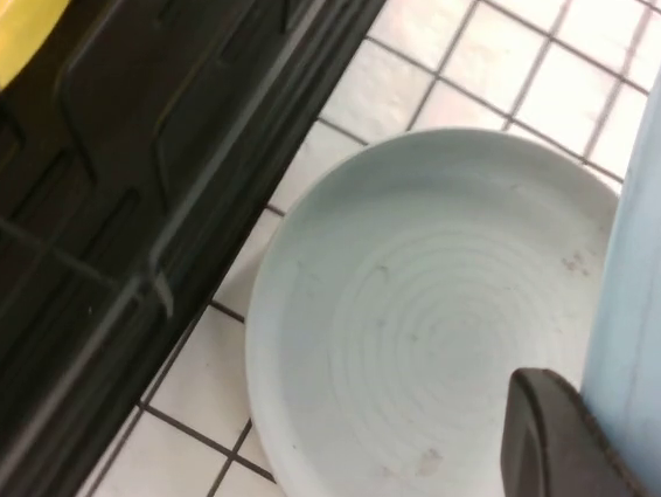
Q1. Distance of the pale grey round plate at 421,319 from camera < 60 centimeters? (Y/N)
A1. Y

Q2. delta depth point 656,2 vs point 538,455? (in cm) Roughly is fine. Digits only.
A2. 29

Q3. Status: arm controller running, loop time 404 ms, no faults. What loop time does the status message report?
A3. 404 ms

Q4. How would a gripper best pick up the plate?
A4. Gently, by its rim.

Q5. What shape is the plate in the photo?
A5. The plate is round.

Q6. What distance separates point 573,242 from the camera? (in cm) Roughly is fine. Digits only.
A6. 32

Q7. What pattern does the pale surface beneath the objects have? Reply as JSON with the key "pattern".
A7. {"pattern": "grid of dark lines"}

